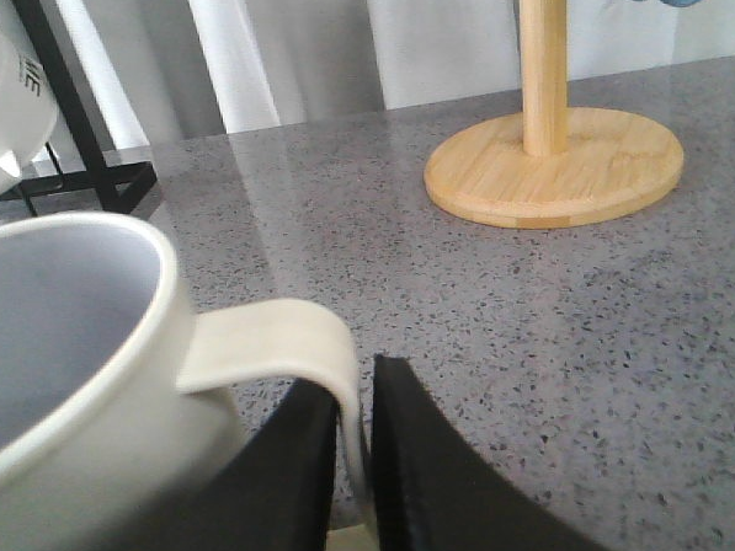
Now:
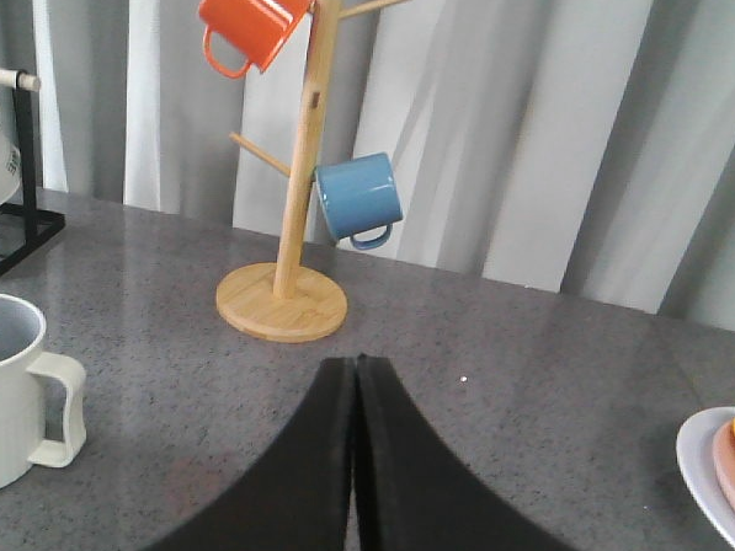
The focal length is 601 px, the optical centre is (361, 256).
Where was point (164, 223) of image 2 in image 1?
[291, 135]
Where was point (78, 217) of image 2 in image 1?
[172, 164]
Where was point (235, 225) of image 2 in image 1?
[392, 107]
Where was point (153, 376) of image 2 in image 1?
[404, 350]
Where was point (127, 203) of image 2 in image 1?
[231, 131]
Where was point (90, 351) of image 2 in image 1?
hidden
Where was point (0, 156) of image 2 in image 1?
[3, 62]
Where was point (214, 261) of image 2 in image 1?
[393, 152]
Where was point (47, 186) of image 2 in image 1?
[120, 147]
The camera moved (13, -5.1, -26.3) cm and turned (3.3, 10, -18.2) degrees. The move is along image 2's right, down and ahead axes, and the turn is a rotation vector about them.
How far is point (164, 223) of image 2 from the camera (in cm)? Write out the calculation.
Same point in image 1: (291, 135)
Lens distortion: small
With the camera's turn undone = (291, 135) rotated by (-3.3, -10, 18.2) degrees = (222, 134)
Shift in y = 134 - 223 = -89 px
Pixels from centre = 134 - 256 = -122 px
Depth = (focal length · move down - pixels from centre · move ahead) / shift = (601 · (-5.1) - (-122) · (-26.3)) / (-89) = (-3065.1 - 3208.6) / (-89) = -6273.7 / (-89) = 70.5 cm
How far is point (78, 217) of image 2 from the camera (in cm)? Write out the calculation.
Same point in image 1: (172, 164)
Lens distortion: small
With the camera's turn undone = (172, 164) rotated by (-3.3, -10, 18.2) degrees = (90, 119)
Shift in y = 119 - 217 = -98 px
Pixels from centre = 119 - 256 = -137 px
Depth = (focal length · move down - pixels from centre · move ahead) / shift = (601 · (-5.1) - (-137) · (-26.3)) / (-98) = (-3065.1 - 3603.1) / (-98) = -6668.2 / (-98) = 68.0 cm
